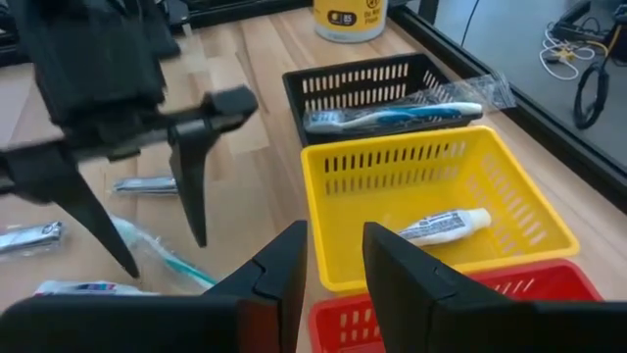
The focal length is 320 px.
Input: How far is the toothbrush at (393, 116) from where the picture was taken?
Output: 11.4 inches.
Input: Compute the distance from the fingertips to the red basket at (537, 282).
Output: 5.8 inches.
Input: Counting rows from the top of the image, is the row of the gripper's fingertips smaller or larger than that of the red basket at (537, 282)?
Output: Smaller.
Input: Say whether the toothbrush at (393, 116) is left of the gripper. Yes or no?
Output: No.
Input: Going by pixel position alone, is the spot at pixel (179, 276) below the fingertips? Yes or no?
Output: Yes.
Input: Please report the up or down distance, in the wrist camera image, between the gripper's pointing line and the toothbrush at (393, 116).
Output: Up by 0.3 inches.
